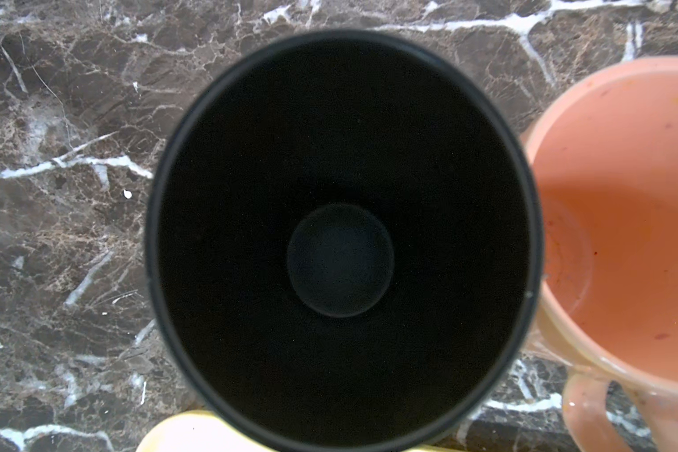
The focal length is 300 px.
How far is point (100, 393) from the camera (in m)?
0.18
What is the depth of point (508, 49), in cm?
18.9
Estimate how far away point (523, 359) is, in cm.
16.8
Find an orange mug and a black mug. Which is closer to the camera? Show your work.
Orange mug: pixel (644, 148), depth ≈ 10.6 cm
Black mug: pixel (369, 292), depth ≈ 15.3 cm
Compare the depths: 10.6 < 15.3
Closer to the camera: orange mug
